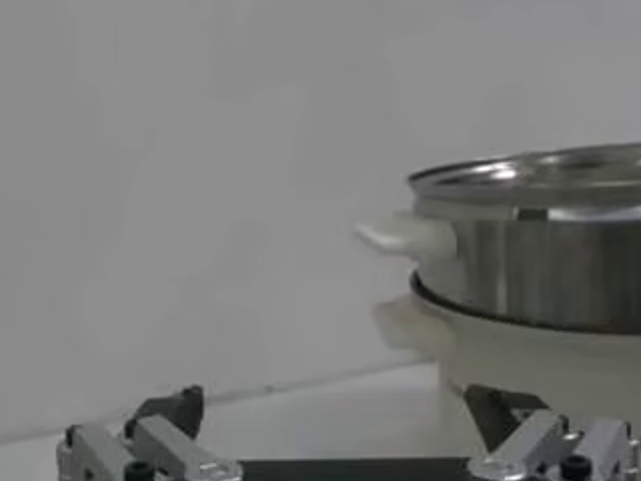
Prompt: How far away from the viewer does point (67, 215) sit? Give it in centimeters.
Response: roughly 63.2 centimeters

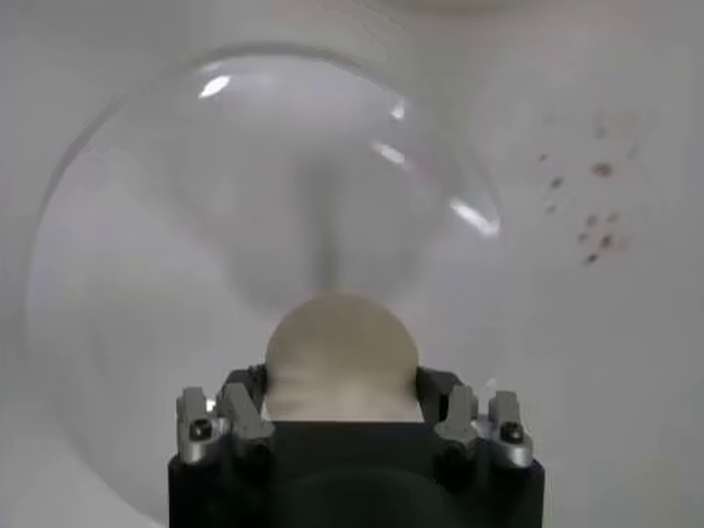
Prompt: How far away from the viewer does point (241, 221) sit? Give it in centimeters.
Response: roughly 32.6 centimeters

